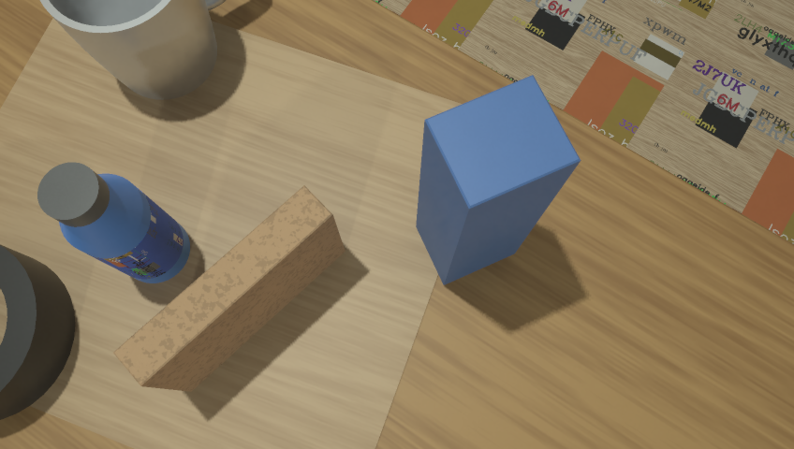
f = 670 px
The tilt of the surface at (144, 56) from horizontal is 87 deg.
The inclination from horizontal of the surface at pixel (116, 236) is 68 deg.
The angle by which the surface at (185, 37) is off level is 87 deg.
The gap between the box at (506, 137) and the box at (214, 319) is 5 cm.
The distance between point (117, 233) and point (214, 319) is 7 cm.
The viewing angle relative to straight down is 16 deg.
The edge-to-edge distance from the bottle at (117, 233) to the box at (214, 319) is 4 cm.
